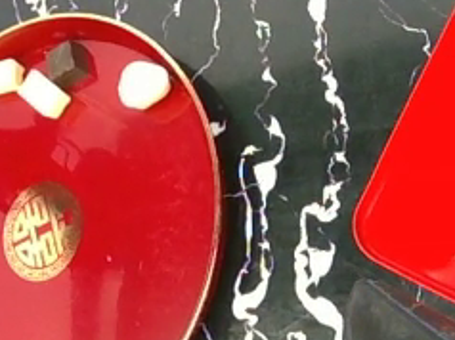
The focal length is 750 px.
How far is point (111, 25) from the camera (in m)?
0.498
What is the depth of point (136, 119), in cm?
49.6
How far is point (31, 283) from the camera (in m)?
0.519
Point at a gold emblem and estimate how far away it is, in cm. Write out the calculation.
Location: (43, 230)
Endpoints: (43, 184), (43, 279)
Span in the image = 279 - 184 = 95 px
Real span: about 6.7 cm
Distance from the camera = focal length * real span / span in the image = 750 * 6.7 / 95 = 52.9 cm
